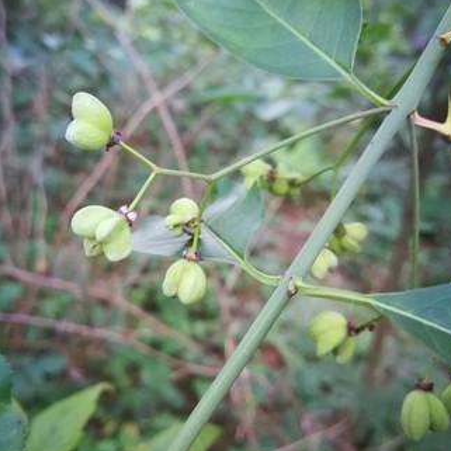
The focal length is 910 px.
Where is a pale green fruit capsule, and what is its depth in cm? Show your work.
Position in the image: (103, 232)
Opposite edges: (75, 214), (131, 249)
Span in the image = √((131 - 75)² + (249 - 214)²) = 66 px
Physical span ≈ 1.2 cm
Distance from the camera = focal length · physical span / span in the image = 910 · 1.2 / 66 = 16.5 cm
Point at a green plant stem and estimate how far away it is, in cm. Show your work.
Position in the image: (294, 139)
Opposite edges: (210, 176), (389, 108)
Span in the image = √((389 - 210)² + (176 - 108)²) = 191 px
Physical span ≈ 3.3 cm
Distance from the camera = focal length · physical span / span in the image = 910 · 3.3 / 191 = 15.7 cm
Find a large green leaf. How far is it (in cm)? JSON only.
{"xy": [271, 3], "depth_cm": 17.3}
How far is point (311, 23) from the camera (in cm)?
17.1
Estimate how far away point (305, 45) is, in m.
0.172
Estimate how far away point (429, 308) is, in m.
0.151
